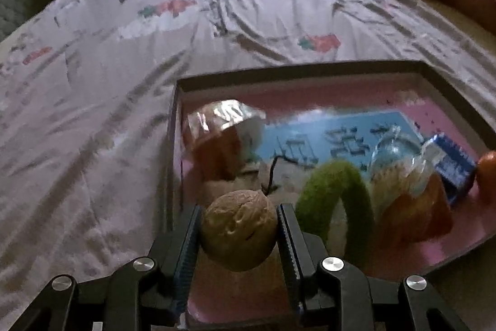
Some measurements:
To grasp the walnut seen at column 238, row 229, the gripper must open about 3 centimetres.
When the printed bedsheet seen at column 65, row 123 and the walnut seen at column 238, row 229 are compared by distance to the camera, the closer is the walnut.
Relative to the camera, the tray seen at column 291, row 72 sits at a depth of 28 centimetres.
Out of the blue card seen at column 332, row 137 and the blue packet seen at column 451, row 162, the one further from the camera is the blue card.
